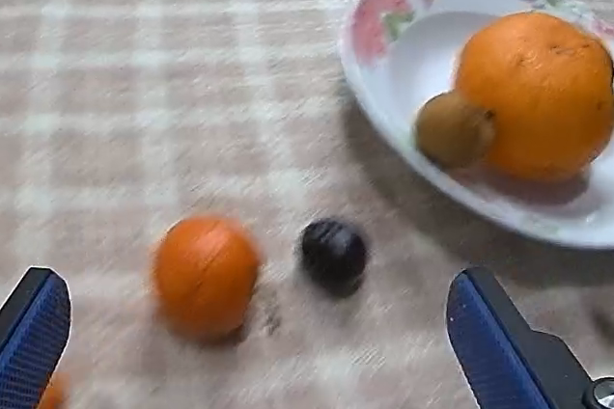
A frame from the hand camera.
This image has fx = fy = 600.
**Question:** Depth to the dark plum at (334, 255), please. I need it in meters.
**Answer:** 0.189 meters

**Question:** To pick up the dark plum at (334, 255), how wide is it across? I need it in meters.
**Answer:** 0.025 meters

